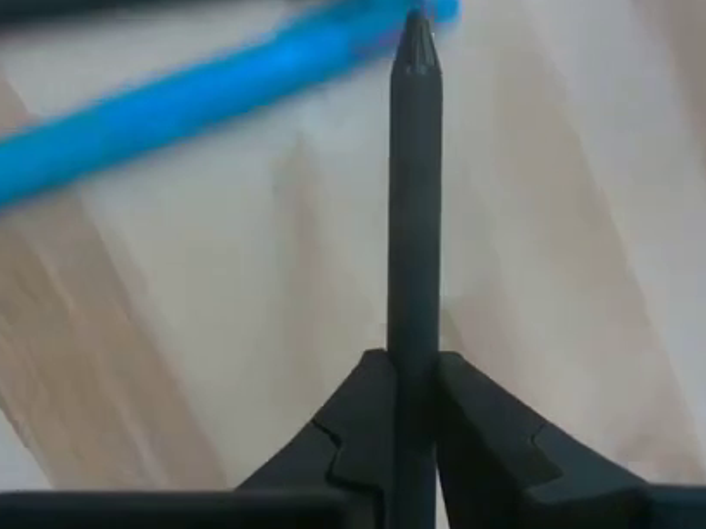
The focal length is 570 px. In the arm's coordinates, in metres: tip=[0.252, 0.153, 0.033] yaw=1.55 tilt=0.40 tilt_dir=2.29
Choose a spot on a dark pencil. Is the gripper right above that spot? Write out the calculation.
Dark pencil: pixel (414, 189)
Spot straight below the gripper: (339, 329)
Gap right in the picture ≈ -0.003 m
Gap up in the picture ≈ 0.035 m
Picture right, in the arm's axes = (cos(yaw), sin(yaw)) = (cos(1.55), sin(1.55)) = (0.021, 1.000)
Picture up, in the arm's axes = (-sin(yaw), cos(yaw)) = (-1.000, 0.021)
Move = gap right × picture right + gap up × picture up = -0.003 × (0.021, 1.000) + 0.035 × (-1.000, 0.021) = (-0.035, -0.002) m
New position = tip + move = (0.252, 0.153) + (-0.035, -0.002) = (0.217, 0.151) m
Length of the move = √((-0.035)² + (-0.002)²) = 0.035 m
Lined up (within 0.02 m)? 0.035 ≥ 0.02, so no
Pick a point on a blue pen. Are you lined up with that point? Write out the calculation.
Blue pen: pixel (172, 104)
Spot straight below the gripper: (339, 329)
Gap right in the picture ≈ -0.042 m
Gap up in the picture ≈ 0.057 m
Picture right, in the arm's axes = (cos(yaw), sin(yaw)) = (cos(1.55), sin(1.55)) = (0.021, 1.000)
Picture up, in the arm's axes = (-sin(yaw), cos(yaw)) = (-1.000, 0.021)
Move = gap right × picture right + gap up × picture up = -0.042 × (0.021, 1.000) + 0.057 × (-1.000, 0.021) = (-0.058, -0.041) m
New position = tip + move = (0.252, 0.153) + (-0.058, -0.041) = (0.194, 0.112) m
Length of the move = √((-0.058)² + (-0.041)²) = 0.071 m
Lined up (within 0.02 m)? 0.071 ≥ 0.02, so no
